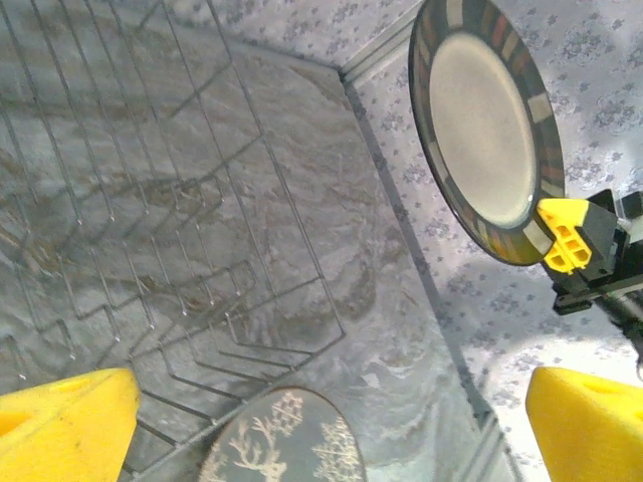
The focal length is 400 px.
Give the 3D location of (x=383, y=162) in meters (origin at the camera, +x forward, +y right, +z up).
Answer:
(0.820, 0.118, 0.165)

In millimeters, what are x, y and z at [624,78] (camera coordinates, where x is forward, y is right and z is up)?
(561, 429, 235)

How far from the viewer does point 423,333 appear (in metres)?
0.67

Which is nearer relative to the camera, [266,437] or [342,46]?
[266,437]

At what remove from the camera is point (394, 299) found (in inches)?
25.10

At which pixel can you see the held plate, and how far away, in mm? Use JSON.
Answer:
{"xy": [487, 125], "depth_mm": 333}

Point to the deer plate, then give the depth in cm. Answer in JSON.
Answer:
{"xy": [282, 446], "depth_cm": 39.6}

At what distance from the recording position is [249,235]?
46.6cm

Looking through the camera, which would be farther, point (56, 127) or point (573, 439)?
point (56, 127)

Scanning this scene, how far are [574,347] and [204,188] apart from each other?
0.64m

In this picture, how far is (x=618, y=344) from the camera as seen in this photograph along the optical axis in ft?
2.02

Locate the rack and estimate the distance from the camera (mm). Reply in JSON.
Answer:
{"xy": [152, 252], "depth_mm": 373}

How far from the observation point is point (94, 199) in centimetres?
35.0

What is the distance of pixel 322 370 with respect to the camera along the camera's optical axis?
477 millimetres

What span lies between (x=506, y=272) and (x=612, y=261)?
389mm

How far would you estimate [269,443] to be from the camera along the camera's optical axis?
38.4 cm

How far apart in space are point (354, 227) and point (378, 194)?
12.0 centimetres

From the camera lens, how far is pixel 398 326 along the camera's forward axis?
61.9 cm

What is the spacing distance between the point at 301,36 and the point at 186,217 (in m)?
0.41

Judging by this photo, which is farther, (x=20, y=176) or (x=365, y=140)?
(x=365, y=140)
